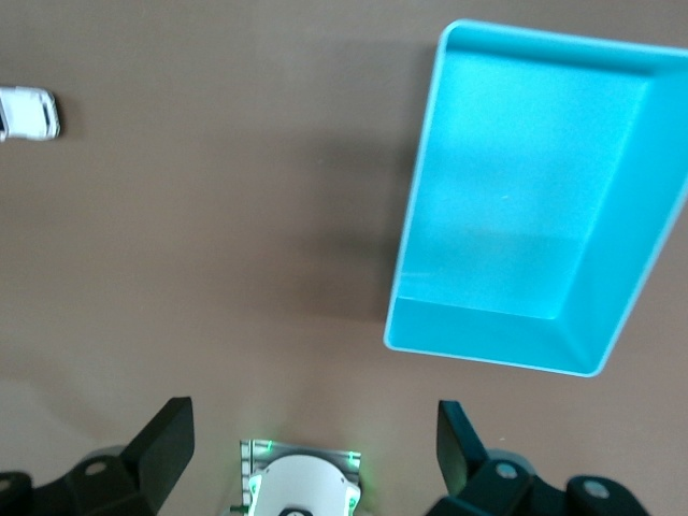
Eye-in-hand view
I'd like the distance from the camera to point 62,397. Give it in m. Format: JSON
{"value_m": 0.659}
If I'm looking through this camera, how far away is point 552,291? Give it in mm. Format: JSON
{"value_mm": 522}
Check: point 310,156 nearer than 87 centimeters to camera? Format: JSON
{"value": true}
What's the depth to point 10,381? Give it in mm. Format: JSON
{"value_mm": 653}
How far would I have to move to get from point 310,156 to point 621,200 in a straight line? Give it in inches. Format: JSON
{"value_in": 13.5}
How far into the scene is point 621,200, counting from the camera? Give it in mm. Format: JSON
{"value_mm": 440}
